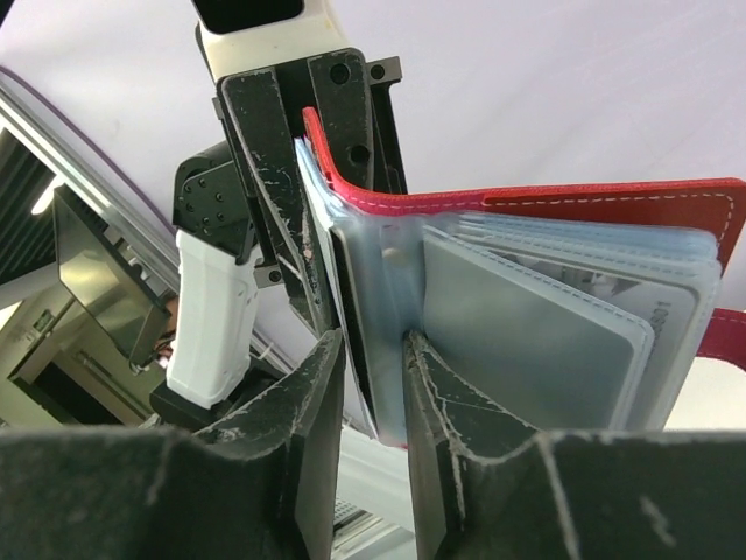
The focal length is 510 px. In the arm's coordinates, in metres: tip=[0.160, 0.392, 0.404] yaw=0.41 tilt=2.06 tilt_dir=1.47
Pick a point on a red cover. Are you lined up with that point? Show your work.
Red cover: pixel (704, 203)
Spot straight below the gripper: (372, 338)
Error right in the picture: about 0.093 m
Error up in the picture: about -0.006 m, ignoring height (the point only appears above the landing spot because of the viewpoint)
Picture right, in the arm's axes = (cos(yaw), sin(yaw)) = (cos(0.41), sin(0.41)) = (0.917, 0.399)
Picture up, in the arm's axes = (-sin(yaw), cos(yaw)) = (-0.399, 0.917)
Move = error right * picture right + error up * picture up = 0.093 * (0.917, 0.399) + (-0.006) * (-0.399, 0.917) = (0.088, 0.032) m
New position = tip + move = (0.160, 0.392) + (0.088, 0.032) = (0.248, 0.424) m
Distance to move = sqrt(0.088^2 + 0.032^2) = 0.094 m
Lined up (within 0.02 m)? 0.094 >= 0.02, so no
